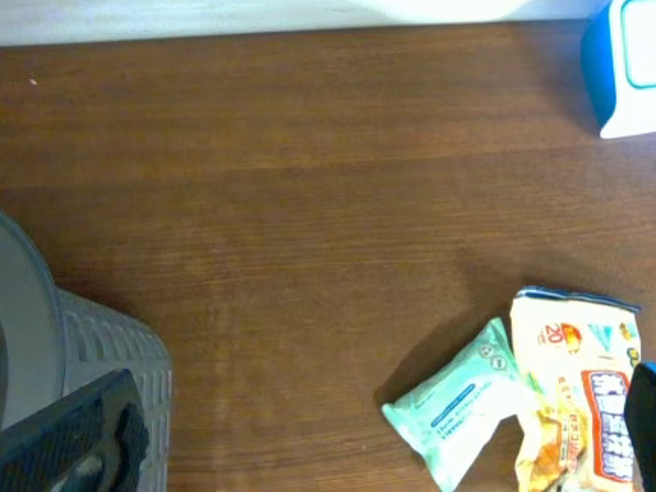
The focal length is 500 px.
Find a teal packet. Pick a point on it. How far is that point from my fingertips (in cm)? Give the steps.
Where the fingertips would meet: pixel (383, 394), depth ≈ 9.5 cm
Teal packet: pixel (444, 416), depth ≈ 41.3 cm
Ahead = object depth - fingertip depth = 41.3 - 9.5 = 31.8 cm
Right of the fingertips ≈ 4.8 cm
Down from the fingertips ≈ 13.1 cm
Total distance = √(ahead² + right² + down²) = √(31.8² + 4.8² + 13.1²) = 34.7 cm
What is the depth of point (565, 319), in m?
0.419
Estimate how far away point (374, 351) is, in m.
0.448
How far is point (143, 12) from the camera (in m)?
0.468
